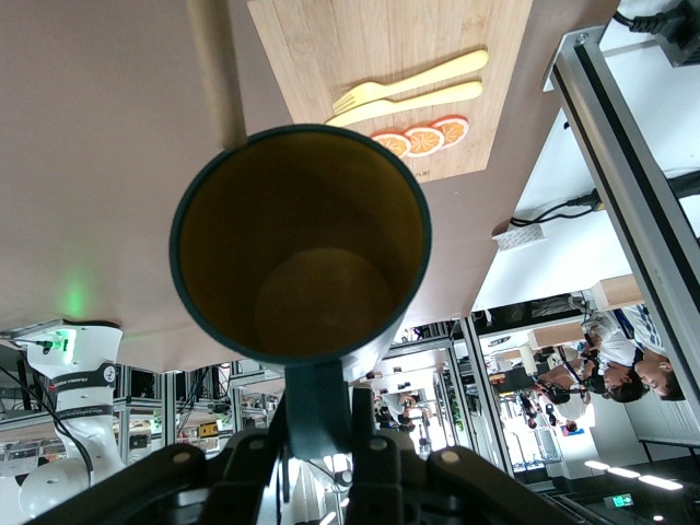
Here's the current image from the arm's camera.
the surface at (383, 176) depth estimate	14.2 cm.
the rack at (216, 66) depth estimate	10.9 cm.
the surface at (135, 318) depth estimate	101.1 cm.
the surface at (129, 337) depth estimate	114.3 cm.
the surface at (620, 207) depth estimate	38.2 cm.
